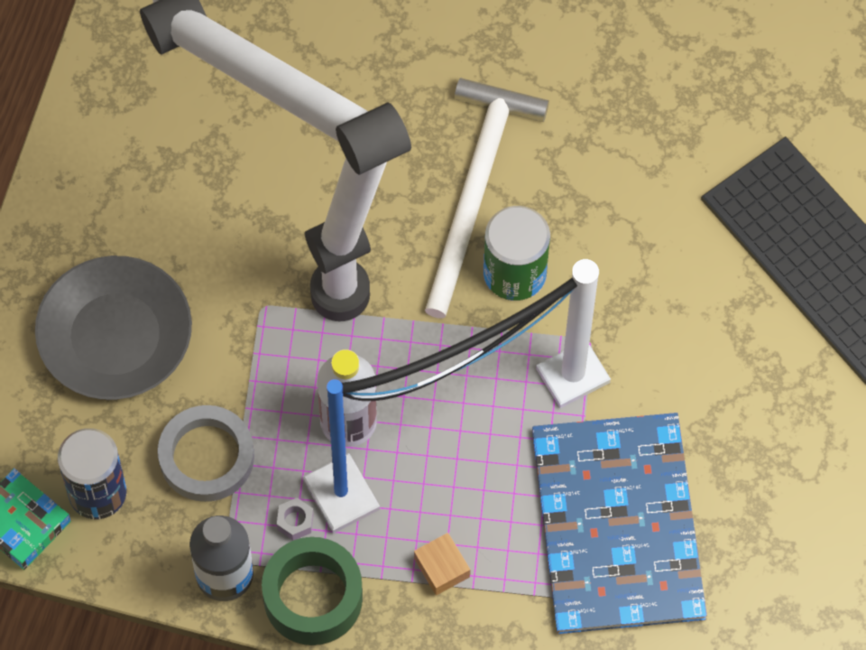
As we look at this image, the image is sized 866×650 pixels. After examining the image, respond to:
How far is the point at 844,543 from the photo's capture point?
11.545 feet

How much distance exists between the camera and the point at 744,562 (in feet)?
11.512

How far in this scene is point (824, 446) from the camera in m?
3.565

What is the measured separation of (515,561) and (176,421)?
0.416 m

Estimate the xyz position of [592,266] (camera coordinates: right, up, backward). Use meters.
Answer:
(0.170, 0.062, -3.329)

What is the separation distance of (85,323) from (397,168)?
41.4 cm

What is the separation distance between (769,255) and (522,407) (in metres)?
0.344

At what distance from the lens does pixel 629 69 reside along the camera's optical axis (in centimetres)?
375.7

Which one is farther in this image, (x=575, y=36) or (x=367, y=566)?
(x=575, y=36)

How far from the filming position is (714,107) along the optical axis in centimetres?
373.7

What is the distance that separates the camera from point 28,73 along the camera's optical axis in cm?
473.4

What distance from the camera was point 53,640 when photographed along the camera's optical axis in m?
4.378

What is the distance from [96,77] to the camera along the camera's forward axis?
3.749m

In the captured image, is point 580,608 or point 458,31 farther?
point 458,31

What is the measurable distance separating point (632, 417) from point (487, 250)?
0.252m

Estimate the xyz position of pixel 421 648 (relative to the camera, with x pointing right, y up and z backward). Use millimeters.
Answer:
(-13, -359, -3467)

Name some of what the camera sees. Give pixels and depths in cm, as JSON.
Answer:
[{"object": "book", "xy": [618, 524], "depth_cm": 350.7}, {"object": "plate", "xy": [113, 327], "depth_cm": 361.5}]

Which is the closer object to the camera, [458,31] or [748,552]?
[748,552]
